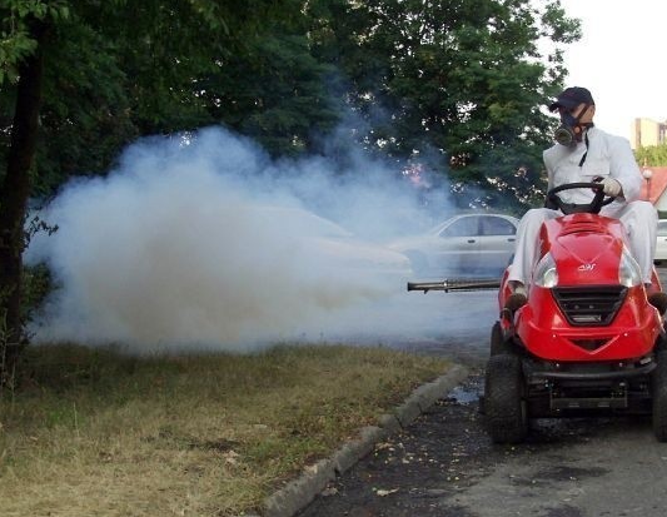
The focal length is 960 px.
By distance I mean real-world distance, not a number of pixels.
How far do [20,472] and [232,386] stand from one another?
2.76 meters

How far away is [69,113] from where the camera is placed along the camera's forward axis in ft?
44.8

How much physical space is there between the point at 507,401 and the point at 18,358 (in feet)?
13.7

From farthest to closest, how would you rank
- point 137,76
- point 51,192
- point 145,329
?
point 51,192, point 145,329, point 137,76

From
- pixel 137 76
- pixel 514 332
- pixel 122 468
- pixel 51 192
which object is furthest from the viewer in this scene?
pixel 51 192

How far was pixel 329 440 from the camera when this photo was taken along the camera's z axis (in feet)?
20.9

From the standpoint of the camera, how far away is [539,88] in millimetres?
29701

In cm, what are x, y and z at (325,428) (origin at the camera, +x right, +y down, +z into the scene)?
(-5, 117, 661)

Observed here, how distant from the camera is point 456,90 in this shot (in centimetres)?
2956

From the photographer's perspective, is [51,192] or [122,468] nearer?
[122,468]

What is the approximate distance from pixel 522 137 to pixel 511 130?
56 cm

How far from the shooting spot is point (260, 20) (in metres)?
7.67

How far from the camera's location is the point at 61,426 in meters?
6.26

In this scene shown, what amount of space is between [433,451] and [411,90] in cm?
2384

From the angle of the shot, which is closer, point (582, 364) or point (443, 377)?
point (582, 364)

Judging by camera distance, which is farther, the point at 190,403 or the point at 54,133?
the point at 54,133

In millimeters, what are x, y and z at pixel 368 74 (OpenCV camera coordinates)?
(1081, -5674, 29387)

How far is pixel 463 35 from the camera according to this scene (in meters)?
29.8

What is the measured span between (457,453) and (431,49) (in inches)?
990

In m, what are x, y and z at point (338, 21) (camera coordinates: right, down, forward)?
(0.16, -7.33, 29.51)

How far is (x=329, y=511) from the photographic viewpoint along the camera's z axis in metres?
5.43

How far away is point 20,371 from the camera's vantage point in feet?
26.5

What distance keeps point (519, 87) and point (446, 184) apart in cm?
458
